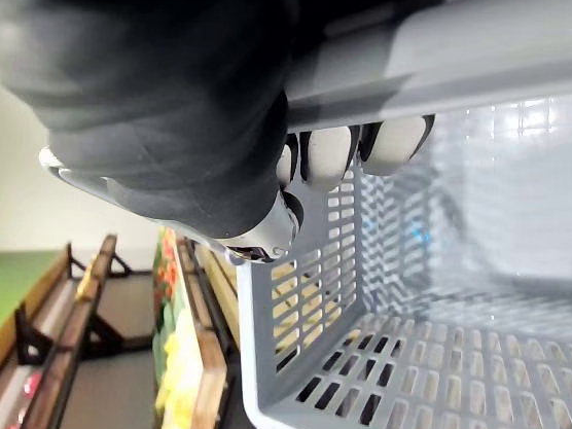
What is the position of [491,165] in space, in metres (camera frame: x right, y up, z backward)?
(0.176, 0.042, -0.276)

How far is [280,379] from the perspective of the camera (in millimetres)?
240

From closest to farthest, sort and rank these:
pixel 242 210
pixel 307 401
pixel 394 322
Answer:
1. pixel 242 210
2. pixel 307 401
3. pixel 394 322

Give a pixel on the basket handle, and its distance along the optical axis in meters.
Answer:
(486, 40), 0.052 meters

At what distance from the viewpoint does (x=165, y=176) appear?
0.061 meters

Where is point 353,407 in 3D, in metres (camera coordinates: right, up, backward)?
(0.050, -0.143, -0.230)

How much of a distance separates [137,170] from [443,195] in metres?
0.297

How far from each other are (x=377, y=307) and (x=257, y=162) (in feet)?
1.037

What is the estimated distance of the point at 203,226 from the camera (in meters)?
0.083

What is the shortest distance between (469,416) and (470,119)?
0.231m

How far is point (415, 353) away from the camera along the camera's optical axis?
282mm

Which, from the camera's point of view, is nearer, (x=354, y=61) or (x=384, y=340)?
(x=354, y=61)

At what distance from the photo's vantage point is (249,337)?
22.6cm

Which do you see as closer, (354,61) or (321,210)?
(354,61)

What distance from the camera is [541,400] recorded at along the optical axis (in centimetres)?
22.1

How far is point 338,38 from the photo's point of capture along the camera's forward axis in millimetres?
63

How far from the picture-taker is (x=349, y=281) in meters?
0.324

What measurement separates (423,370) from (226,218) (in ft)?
0.836
